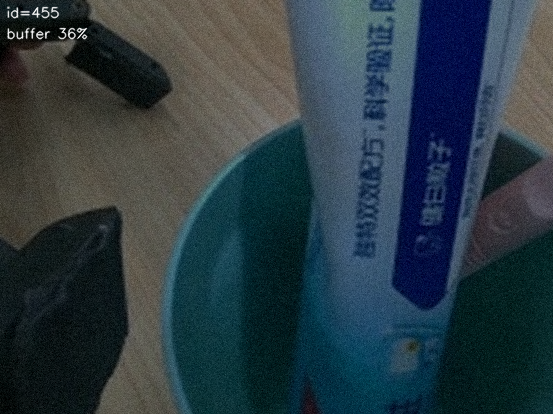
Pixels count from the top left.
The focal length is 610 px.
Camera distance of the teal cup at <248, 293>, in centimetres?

approximately 14.4cm

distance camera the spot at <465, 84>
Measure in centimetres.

approximately 8.9cm

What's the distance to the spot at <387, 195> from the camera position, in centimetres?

approximately 9.7cm

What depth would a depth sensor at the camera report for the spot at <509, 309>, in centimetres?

approximately 15.0cm

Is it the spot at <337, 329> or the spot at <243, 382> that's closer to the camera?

the spot at <337, 329>

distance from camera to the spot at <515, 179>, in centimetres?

approximately 11.9cm

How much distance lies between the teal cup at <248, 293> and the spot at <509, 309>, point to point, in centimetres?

approximately 6.6cm

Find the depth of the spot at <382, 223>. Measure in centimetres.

approximately 9.9cm

